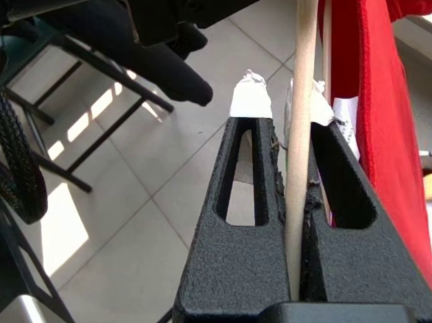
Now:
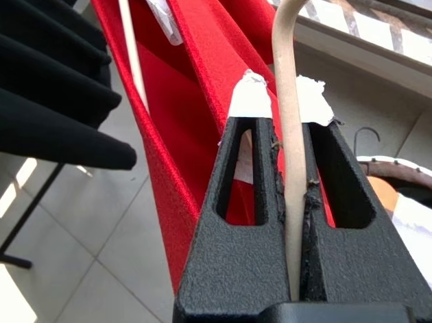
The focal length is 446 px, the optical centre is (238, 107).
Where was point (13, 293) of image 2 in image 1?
[71, 211]
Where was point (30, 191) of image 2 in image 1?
[102, 124]
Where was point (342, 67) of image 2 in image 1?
[427, 66]
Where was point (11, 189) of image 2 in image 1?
[84, 119]
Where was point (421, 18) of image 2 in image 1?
out of view
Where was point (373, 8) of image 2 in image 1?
out of view
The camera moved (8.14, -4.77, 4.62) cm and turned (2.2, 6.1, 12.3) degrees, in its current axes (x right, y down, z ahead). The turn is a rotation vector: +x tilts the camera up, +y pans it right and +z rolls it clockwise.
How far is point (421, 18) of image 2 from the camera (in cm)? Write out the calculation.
In image 1: out of view, so can't triangulate
Estimated depth ~ 94.2 cm
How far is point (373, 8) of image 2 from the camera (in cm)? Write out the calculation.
In image 1: out of view, so can't triangulate
Estimated depth ~ 101.4 cm
